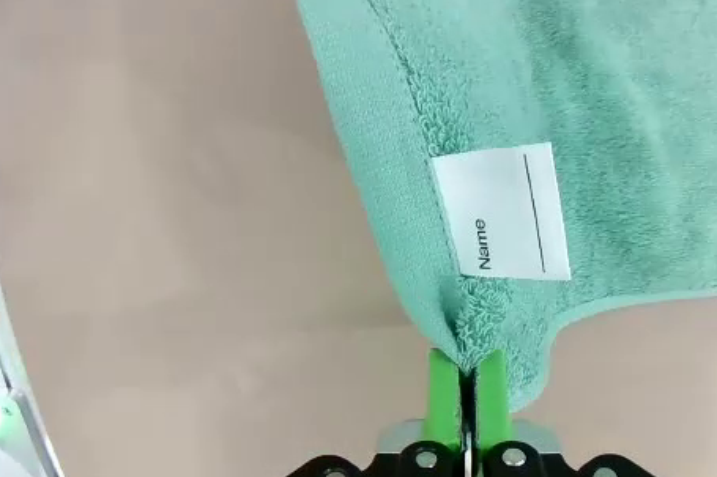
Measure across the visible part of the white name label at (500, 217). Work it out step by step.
Real span ≈ 2.9 cm
Edges: (448, 225), (560, 209)
Span in the image = √((560 − 448)² + (225 − 209)²) = 113 px
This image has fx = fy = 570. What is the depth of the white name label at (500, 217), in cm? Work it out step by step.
Depth = focal length × real span ÷ span in the image = 570 × 2.9 ÷ 113 = 14.6 cm
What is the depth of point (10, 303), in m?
0.23
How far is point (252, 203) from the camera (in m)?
0.24
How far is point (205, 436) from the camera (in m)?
0.27
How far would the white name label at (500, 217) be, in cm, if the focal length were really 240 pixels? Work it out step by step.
Depth = focal length × real span ÷ span in the image = 240 × 2.9 ÷ 113 = 6.2 cm
